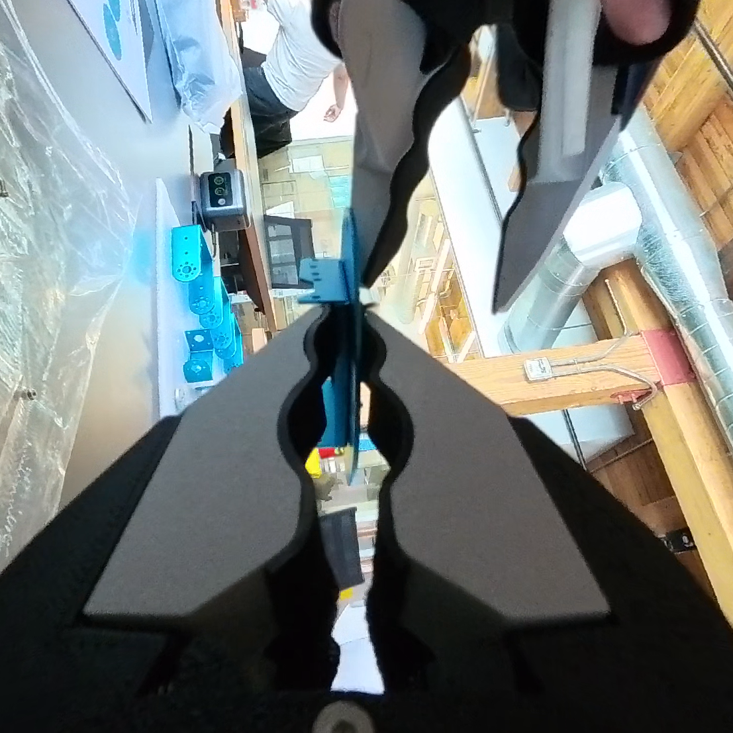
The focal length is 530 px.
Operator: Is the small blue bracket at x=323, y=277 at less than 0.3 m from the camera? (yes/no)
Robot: Yes
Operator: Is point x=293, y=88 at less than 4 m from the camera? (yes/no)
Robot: Yes
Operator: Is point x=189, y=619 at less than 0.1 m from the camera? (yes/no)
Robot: Yes
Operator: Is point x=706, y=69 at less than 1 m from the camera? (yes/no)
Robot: No
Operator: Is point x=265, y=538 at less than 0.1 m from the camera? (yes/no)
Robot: Yes
